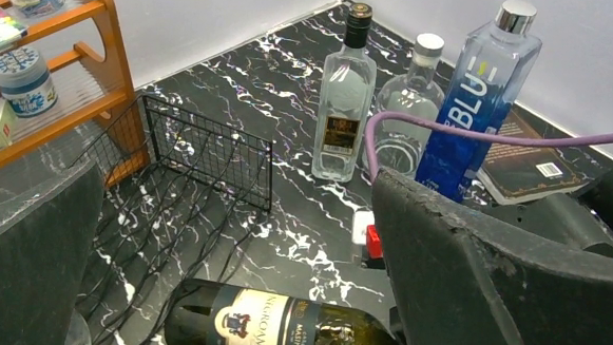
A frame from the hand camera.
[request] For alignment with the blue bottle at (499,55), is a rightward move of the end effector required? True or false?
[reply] true
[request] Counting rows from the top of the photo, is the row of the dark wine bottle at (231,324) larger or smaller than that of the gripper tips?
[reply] The row number is larger for the dark wine bottle at (231,324).
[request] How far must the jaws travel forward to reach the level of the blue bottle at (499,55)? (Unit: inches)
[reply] Around 10.5 inches to go.
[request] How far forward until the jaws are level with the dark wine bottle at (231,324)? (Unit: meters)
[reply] Estimated 0.039 meters.
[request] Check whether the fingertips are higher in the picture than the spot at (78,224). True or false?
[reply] True.
